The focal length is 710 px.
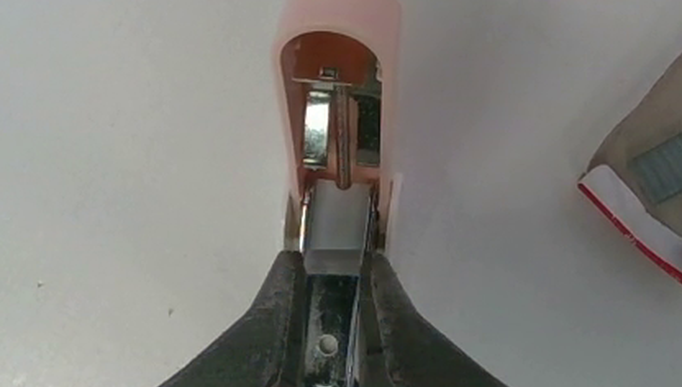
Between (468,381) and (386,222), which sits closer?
(468,381)

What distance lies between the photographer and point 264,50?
193mm

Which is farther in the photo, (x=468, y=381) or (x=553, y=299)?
(x=553, y=299)

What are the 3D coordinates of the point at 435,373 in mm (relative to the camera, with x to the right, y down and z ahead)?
(11, 22, 85)

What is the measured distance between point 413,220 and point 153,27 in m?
0.090

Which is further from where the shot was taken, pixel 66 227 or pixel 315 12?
pixel 66 227

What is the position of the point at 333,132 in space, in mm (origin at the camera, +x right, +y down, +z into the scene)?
(-1, -12, 138)

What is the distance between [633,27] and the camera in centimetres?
18.3

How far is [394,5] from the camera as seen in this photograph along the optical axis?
12.4 centimetres

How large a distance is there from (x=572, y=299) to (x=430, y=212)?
0.042 metres

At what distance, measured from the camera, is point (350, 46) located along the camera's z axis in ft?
0.405

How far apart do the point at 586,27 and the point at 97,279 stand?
14.6 cm

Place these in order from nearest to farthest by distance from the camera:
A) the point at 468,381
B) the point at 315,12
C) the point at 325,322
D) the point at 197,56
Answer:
the point at 468,381 < the point at 315,12 < the point at 325,322 < the point at 197,56

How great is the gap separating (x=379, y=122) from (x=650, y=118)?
3.13 inches

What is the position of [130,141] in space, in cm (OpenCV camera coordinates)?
(-5.8, -1.4, 19.3)

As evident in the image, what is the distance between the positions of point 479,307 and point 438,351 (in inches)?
3.52

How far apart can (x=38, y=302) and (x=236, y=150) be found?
68 millimetres

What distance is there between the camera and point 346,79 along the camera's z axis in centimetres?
12.8

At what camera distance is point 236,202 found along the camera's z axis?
0.618ft

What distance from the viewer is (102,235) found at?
191mm

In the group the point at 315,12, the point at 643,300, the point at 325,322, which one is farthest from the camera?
the point at 643,300

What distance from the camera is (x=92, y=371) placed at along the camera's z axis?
0.187 m

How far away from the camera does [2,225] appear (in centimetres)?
19.4
